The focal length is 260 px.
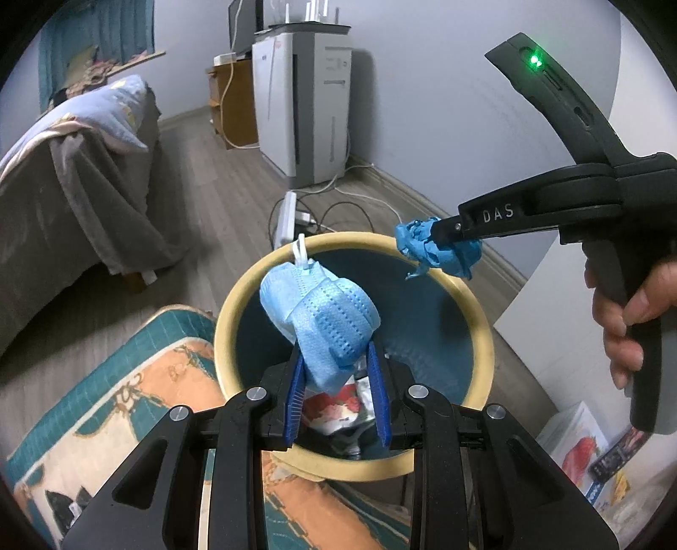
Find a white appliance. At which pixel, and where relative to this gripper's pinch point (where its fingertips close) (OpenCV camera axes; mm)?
(304, 110), offset (-108, -567, 560)

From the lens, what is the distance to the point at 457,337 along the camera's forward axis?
0.832ft

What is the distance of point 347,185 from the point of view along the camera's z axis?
0.916m

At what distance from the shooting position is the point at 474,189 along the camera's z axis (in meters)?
0.580

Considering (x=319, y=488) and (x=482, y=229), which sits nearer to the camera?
(x=482, y=229)

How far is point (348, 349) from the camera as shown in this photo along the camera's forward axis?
111 millimetres

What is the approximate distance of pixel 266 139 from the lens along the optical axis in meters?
0.911

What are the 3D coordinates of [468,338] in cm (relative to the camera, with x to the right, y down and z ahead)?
(13.0, 5.9, 23.4)

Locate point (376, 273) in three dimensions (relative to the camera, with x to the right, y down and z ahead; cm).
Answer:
(4.7, -0.8, 32.2)

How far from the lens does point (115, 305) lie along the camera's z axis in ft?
1.685

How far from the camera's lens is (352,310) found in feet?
0.379

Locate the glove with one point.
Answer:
(423, 250)

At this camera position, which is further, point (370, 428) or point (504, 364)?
point (504, 364)

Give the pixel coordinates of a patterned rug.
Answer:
(105, 414)

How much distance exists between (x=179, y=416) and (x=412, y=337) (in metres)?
0.326

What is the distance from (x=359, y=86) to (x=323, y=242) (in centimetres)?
78.3

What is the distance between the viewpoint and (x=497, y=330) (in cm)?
51.1

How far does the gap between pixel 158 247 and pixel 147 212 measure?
1.404 feet

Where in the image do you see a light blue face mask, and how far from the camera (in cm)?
(322, 321), 11.0 cm

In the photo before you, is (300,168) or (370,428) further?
(300,168)
